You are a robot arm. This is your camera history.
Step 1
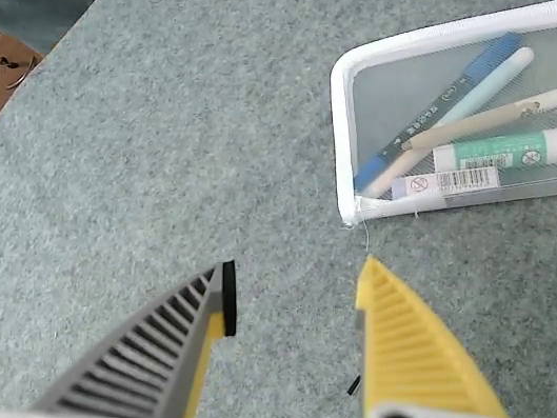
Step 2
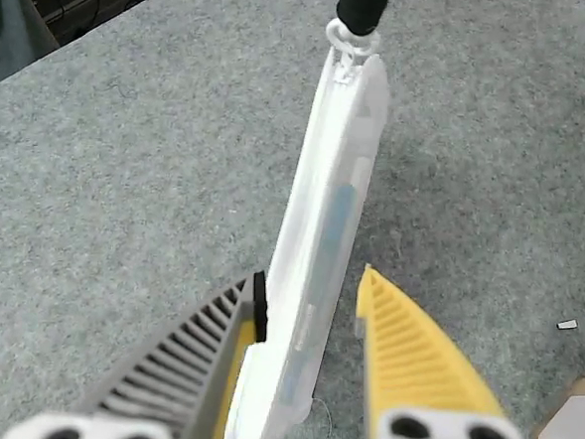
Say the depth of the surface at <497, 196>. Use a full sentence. From where the picture was taken, the surface at <497, 196> is about 379 mm away.
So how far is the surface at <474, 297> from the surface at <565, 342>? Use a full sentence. The 3D distance between the surface at <474, 297> and the surface at <565, 342> comes to 68 mm.
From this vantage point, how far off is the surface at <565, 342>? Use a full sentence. The distance between the lens and the surface at <565, 342> is 334 mm.
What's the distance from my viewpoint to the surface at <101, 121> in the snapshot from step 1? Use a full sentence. The camera is separated from the surface at <101, 121> in the snapshot from step 1 by 424 mm.
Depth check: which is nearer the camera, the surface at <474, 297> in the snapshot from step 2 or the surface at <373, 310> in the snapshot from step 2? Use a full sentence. In the depth comparison of the surface at <474, 297> in the snapshot from step 2 and the surface at <373, 310> in the snapshot from step 2, the closer one is the surface at <373, 310> in the snapshot from step 2.
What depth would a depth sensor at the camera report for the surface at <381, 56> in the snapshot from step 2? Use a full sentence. The distance between the lens and the surface at <381, 56> in the snapshot from step 2 is 441 mm.
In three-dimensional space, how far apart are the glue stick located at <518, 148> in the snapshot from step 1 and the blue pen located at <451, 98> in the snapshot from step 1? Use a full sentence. Measured point to point, the glue stick located at <518, 148> in the snapshot from step 1 and the blue pen located at <451, 98> in the snapshot from step 1 are 55 mm apart.
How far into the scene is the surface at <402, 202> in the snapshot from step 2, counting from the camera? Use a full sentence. The distance from the camera to the surface at <402, 202> in the snapshot from step 2 comes out to 379 mm.
